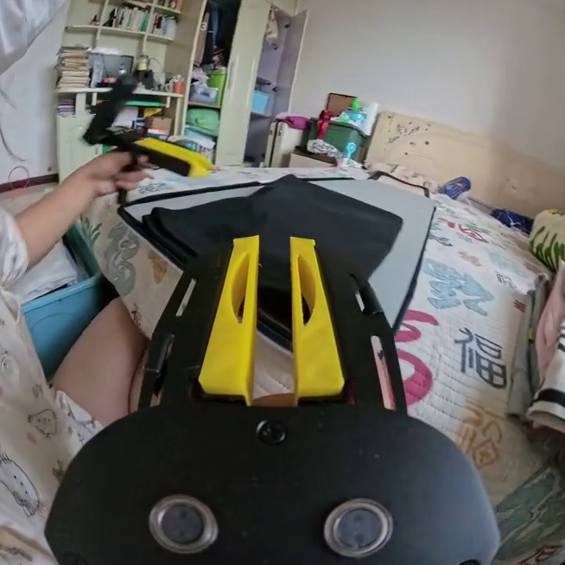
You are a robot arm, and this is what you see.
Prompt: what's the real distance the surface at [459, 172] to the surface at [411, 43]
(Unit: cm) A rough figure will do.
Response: 290 centimeters.

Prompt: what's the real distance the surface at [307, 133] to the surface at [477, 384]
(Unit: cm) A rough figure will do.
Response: 563 centimeters.

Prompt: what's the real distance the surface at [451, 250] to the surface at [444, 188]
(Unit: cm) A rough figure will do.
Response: 361 centimeters.

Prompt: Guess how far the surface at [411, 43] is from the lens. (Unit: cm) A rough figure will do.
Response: 298 centimeters.

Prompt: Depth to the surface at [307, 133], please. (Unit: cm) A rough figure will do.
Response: 479 centimeters.

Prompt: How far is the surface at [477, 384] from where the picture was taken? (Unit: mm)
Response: 444 millimeters.

